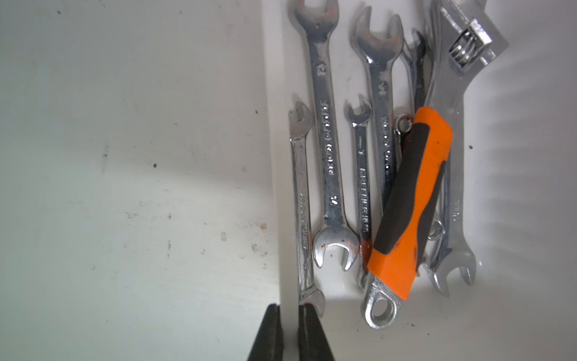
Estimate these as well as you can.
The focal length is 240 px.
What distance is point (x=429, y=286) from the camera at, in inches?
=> Estimated at 6.4 in.
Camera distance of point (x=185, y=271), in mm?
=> I'd say 163 mm.
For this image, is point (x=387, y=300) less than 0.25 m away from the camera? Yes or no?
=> yes
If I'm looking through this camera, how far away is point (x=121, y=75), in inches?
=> It's roughly 5.8 in from the lens.
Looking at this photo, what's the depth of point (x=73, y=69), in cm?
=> Estimated at 14.7 cm.
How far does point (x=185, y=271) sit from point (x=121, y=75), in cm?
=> The distance is about 12.3 cm.
